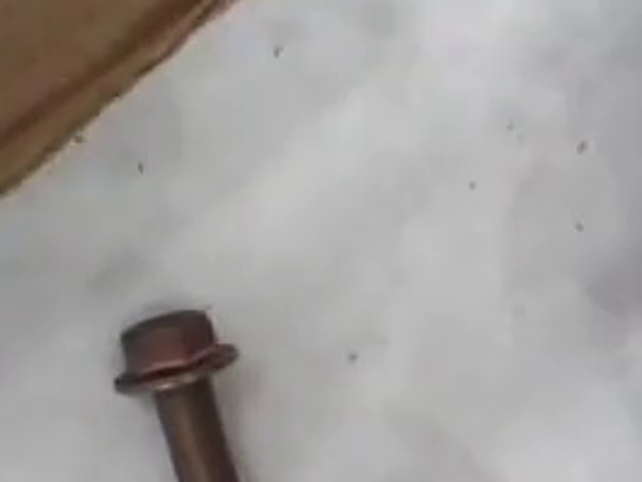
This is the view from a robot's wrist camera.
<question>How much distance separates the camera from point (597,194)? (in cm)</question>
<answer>about 24 cm</answer>
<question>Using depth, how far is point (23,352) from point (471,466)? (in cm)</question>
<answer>about 9 cm</answer>
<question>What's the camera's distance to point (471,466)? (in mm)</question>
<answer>about 223 mm</answer>
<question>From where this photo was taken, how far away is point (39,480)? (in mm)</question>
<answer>about 195 mm</answer>
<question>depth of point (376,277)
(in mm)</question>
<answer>about 219 mm</answer>
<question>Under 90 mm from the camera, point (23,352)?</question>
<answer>nope</answer>
